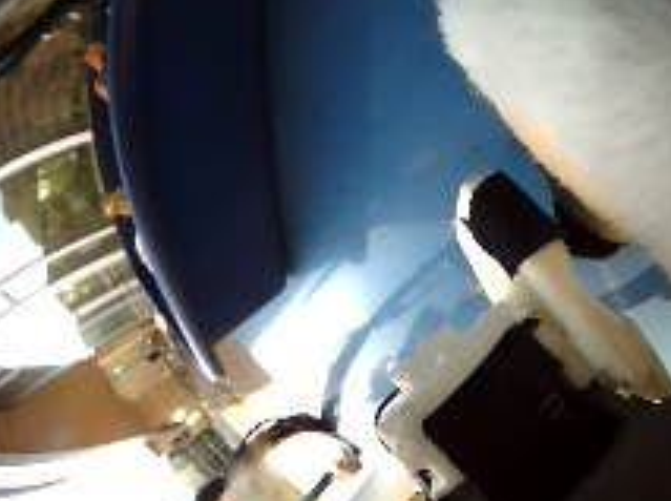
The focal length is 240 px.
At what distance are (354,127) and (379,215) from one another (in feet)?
0.164

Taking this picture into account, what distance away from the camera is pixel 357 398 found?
0.732ft

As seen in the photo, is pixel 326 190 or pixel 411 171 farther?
pixel 326 190

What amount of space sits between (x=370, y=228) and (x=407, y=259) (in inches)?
1.12

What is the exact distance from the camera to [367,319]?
6.69 inches

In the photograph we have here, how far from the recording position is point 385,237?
0.445 ft

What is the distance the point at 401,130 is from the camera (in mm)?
106

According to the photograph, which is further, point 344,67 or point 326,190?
point 326,190

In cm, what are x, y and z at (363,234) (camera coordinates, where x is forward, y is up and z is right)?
(14.4, 1.0, 1.7)

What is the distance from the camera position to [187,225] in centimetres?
11.7

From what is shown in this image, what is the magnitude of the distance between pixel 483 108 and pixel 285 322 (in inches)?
9.70

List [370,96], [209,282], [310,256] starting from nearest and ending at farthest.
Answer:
[370,96], [209,282], [310,256]

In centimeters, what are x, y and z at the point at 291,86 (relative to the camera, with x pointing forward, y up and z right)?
(13.2, 10.3, -2.7)

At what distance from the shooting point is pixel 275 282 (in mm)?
194

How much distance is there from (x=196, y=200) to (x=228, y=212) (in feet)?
0.078

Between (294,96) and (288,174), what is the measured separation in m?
0.053

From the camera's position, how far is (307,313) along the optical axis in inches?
8.46

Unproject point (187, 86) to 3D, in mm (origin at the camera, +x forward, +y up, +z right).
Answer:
(95, 84, -75)

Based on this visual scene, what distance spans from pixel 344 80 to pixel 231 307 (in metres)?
0.158

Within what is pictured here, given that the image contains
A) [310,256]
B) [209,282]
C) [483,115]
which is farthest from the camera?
[310,256]

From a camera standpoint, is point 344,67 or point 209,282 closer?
point 344,67

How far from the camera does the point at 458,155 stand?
96 millimetres

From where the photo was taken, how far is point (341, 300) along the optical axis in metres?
0.179
